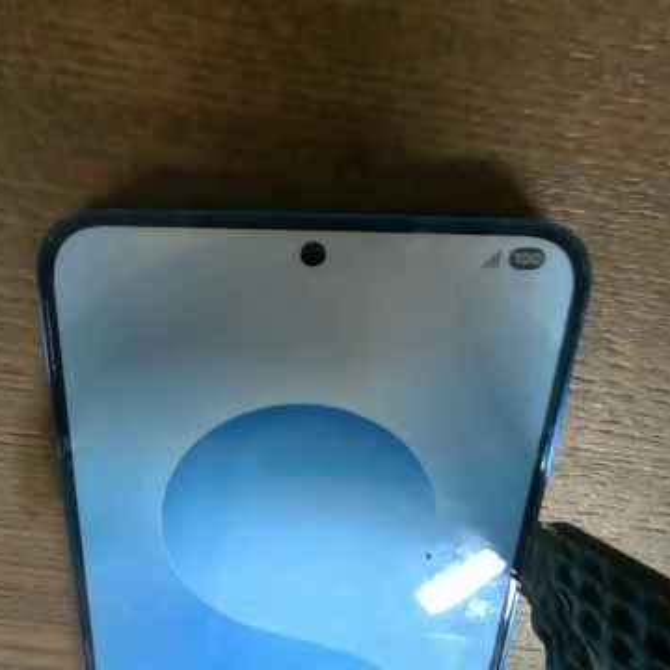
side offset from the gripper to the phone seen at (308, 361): Right 0.3 inches
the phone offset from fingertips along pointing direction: 0.3 inches
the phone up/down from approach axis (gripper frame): Up 1.2 inches
